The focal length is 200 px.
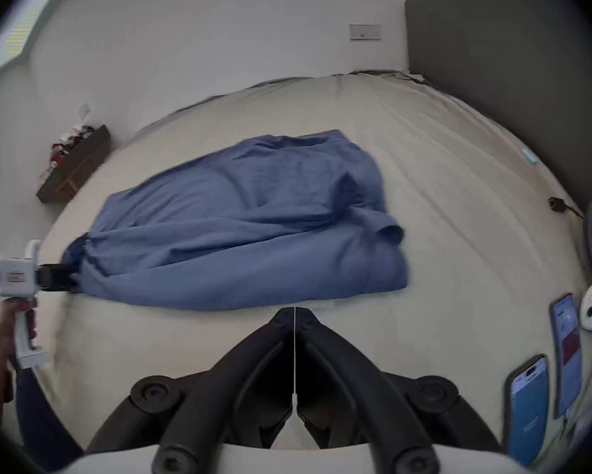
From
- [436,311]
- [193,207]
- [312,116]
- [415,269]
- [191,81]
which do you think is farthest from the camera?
[191,81]

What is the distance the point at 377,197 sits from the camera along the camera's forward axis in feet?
0.761

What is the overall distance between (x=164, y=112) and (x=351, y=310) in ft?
5.187

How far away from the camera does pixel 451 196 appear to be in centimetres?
22.3

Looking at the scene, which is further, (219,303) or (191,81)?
(191,81)

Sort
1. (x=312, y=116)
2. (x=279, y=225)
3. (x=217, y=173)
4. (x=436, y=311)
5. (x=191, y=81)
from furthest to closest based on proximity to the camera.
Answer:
(x=191, y=81), (x=312, y=116), (x=217, y=173), (x=279, y=225), (x=436, y=311)

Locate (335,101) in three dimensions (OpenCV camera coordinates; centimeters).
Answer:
(12.0, -41.0, 51.4)

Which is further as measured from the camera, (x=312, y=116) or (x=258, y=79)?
(x=258, y=79)

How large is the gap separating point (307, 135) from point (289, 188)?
7.13 inches

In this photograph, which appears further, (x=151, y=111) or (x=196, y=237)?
(x=151, y=111)

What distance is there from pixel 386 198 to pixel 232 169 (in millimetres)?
254

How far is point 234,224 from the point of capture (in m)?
0.237

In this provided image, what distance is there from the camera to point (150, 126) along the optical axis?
1.008 meters

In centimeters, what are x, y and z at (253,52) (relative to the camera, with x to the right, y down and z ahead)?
(-23.3, -101.2, 78.2)

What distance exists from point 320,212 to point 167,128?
1.005 meters

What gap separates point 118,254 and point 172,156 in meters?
0.348

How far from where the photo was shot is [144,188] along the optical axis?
0.393m

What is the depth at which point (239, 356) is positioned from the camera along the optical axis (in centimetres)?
6.5

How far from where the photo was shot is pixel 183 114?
0.910 metres

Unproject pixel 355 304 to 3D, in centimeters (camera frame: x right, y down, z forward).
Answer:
(5.4, 6.1, 17.2)

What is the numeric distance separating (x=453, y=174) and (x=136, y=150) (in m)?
1.160

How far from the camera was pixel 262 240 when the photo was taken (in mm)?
225

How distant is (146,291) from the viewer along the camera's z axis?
0.663 ft
